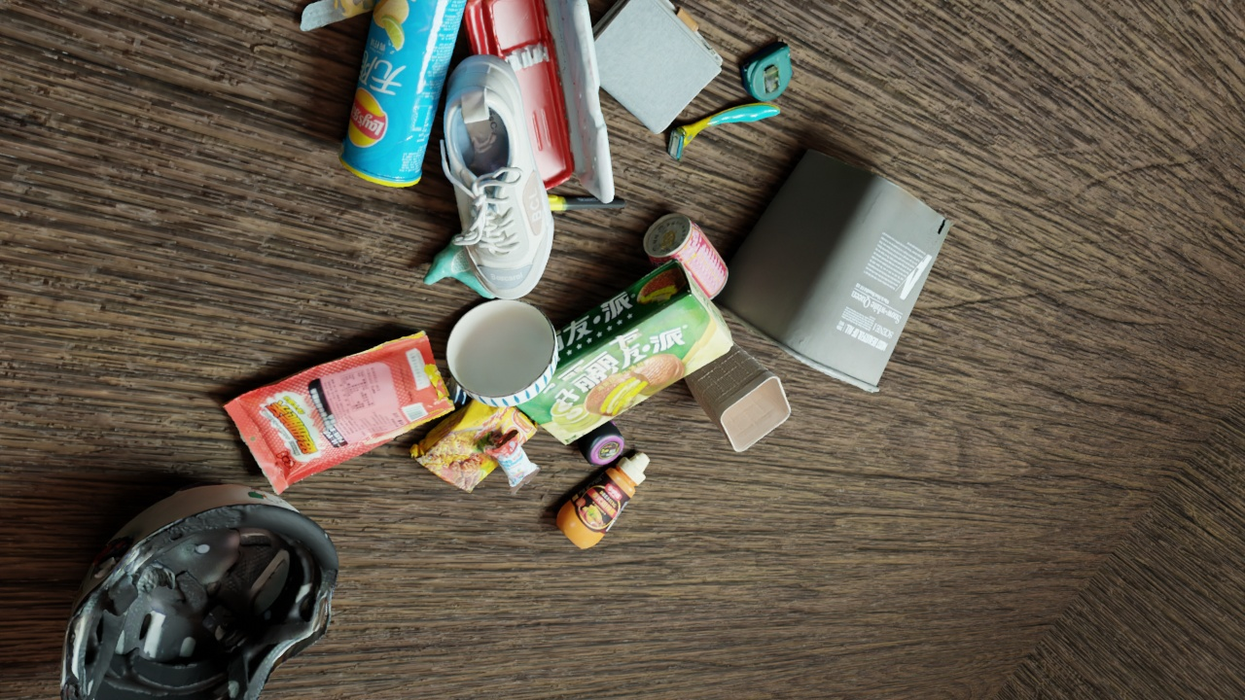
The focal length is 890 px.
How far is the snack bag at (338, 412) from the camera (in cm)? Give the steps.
Edges: (248, 449), (434, 361)
Physical size across the line of sight ≈ 21.1 cm
Size in the image = √((434 − 248)² + (449 − 361)²) = 206 px
Depth = focal length × physical size / size in the image = 890 × 21.1 / 206 = 91.2 cm
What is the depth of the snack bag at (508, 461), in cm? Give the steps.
Edges: (499, 438), (528, 481)
Physical size across the line of sight ≈ 6.0 cm
Size in the image = √((528 − 499)² + (481 − 438)²) = 52 px
Depth = focal length × physical size / size in the image = 890 × 6.0 / 52 = 102.7 cm
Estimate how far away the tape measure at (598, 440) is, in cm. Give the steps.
Edges: (583, 457), (621, 434)
Physical size across the line of sight ≈ 5.7 cm
Size in the image = √((621 − 583)² + (457 − 434)²) = 44 px
Depth = focal length × physical size / size in the image = 890 × 5.7 / 44 = 115.3 cm
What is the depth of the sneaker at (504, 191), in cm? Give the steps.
Edges: (461, 62), (519, 298)
Physical size across the line of sight ≈ 21.9 cm
Size in the image = √((519 − 461)² + (298 − 62)²) = 243 px
Depth = focal length × physical size / size in the image = 890 × 21.9 / 243 = 80.2 cm
